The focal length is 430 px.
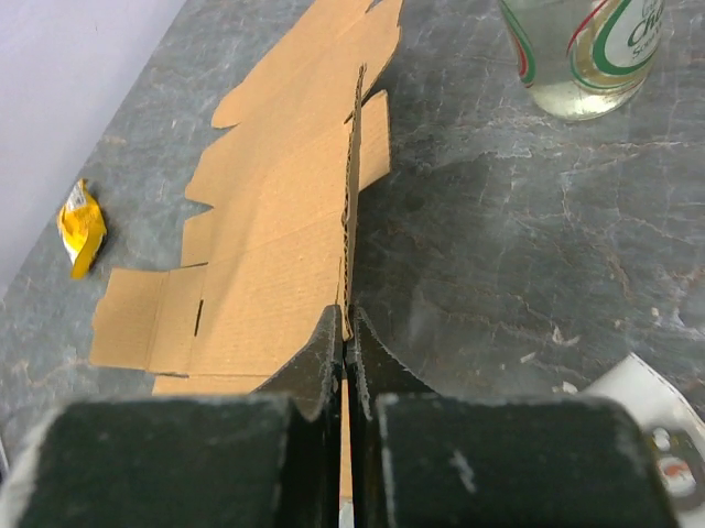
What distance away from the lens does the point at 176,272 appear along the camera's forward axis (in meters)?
0.38

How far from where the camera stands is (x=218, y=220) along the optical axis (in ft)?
1.16

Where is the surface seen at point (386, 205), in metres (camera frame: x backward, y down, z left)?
(-0.286, -0.040, -0.024)

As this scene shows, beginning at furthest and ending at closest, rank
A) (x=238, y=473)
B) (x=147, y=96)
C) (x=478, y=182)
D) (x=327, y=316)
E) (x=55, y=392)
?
(x=147, y=96) > (x=55, y=392) > (x=478, y=182) > (x=327, y=316) > (x=238, y=473)

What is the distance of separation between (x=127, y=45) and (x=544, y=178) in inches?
23.75

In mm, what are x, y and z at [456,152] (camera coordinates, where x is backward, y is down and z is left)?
(-271, -71, -67)

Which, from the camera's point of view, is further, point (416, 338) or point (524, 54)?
point (416, 338)

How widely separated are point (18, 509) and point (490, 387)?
21.5 centimetres

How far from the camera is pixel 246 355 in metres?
0.27

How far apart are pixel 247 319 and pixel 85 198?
340 mm

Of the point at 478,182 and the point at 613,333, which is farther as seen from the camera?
the point at 478,182

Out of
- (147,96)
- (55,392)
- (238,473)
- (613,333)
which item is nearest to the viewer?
(238,473)

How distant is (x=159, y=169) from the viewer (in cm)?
45.3

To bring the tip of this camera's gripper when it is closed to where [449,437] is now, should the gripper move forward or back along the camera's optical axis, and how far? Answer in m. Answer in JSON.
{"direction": "back", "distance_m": 0.117}

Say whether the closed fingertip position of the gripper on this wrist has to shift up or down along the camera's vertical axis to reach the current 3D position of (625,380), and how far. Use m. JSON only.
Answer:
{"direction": "down", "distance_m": 0.032}

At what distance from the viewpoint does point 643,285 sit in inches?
7.76

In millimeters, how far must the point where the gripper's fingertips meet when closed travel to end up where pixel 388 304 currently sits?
116

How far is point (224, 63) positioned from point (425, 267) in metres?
0.34

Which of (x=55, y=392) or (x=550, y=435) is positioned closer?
(x=550, y=435)

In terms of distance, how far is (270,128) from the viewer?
0.34 m

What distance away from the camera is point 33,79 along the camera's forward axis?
1.764 feet

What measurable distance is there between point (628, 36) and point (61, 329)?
0.53 meters

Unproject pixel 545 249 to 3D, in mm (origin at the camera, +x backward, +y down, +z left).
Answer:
(-225, -8, -102)

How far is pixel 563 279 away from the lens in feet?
0.71

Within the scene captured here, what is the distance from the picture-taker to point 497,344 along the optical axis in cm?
22.2

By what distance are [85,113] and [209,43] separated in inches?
9.30

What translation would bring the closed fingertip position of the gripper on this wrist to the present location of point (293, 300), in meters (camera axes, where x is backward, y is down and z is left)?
(-0.095, 0.002, 0.030)
